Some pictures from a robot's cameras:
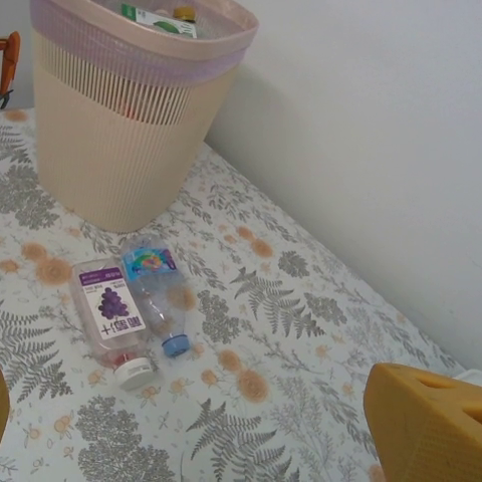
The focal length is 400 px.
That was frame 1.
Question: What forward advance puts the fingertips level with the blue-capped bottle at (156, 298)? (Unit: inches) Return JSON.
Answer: {"result_in": 13.4}

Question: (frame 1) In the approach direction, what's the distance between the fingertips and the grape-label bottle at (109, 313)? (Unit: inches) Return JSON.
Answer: {"result_in": 11.8}

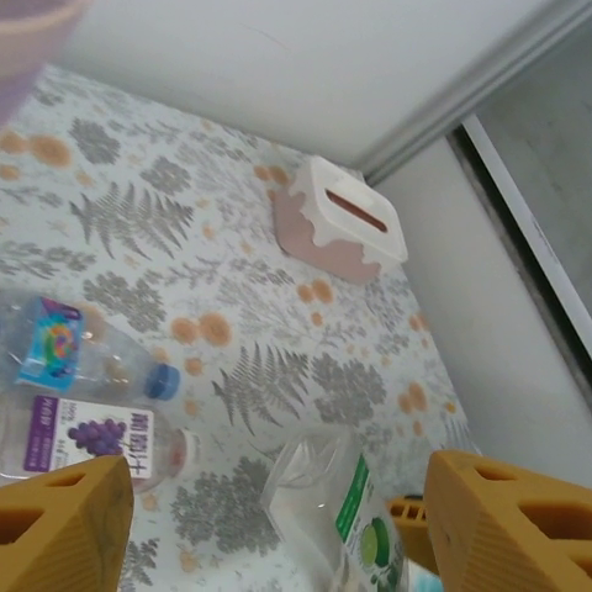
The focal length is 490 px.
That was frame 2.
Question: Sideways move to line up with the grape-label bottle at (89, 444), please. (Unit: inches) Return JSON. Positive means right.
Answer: {"right_in": -5.3}

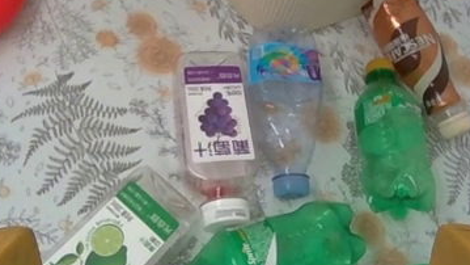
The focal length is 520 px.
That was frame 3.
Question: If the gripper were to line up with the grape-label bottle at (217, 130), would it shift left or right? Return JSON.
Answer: {"result": "left"}

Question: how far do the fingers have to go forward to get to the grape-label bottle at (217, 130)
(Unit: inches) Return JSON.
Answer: {"result_in": 11.7}

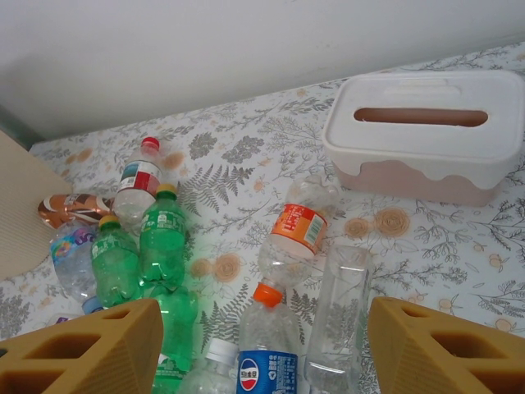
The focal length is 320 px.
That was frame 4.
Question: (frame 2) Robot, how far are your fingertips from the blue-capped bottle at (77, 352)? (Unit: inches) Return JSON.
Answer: {"result_in": 12.2}

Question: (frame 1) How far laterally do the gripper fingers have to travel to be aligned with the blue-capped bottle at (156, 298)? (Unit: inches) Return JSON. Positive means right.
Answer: {"right_in": -1.4}

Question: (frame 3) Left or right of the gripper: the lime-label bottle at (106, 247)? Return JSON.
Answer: {"result": "left"}

